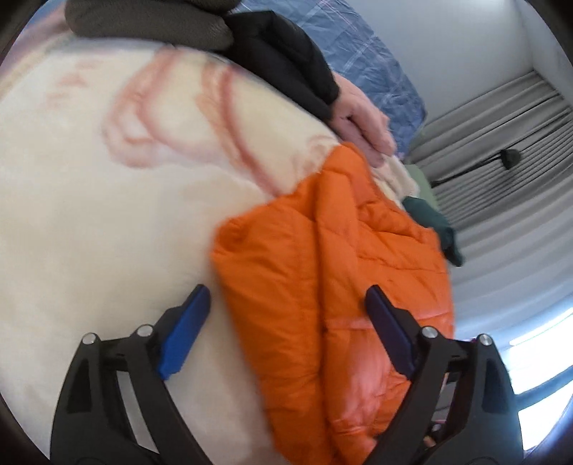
sensor-to-pixel <337, 404> distance (centimeters): 8.1
distance from camera to pixel <472, 168> (centimeters): 106.3
measured depth of pixel <198, 351> (centimeters): 9.1
